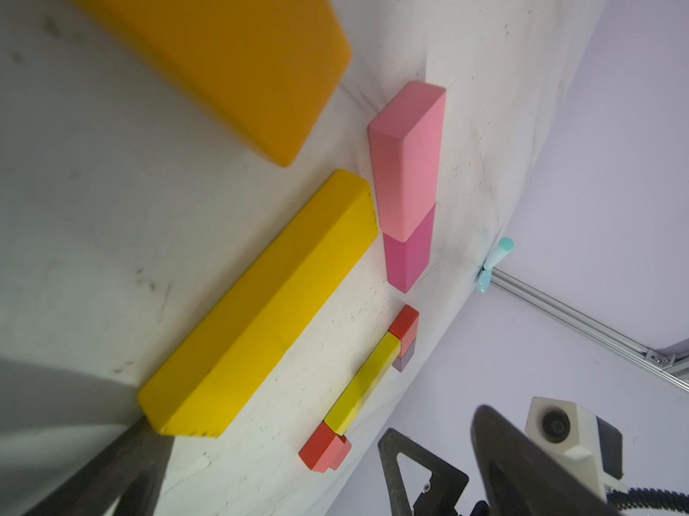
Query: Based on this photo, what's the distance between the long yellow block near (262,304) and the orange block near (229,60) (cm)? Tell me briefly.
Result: approx 5.8 cm
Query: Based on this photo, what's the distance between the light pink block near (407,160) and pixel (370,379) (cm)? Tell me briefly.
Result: approx 19.6 cm
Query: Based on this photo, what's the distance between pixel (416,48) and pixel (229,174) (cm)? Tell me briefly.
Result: approx 8.4 cm
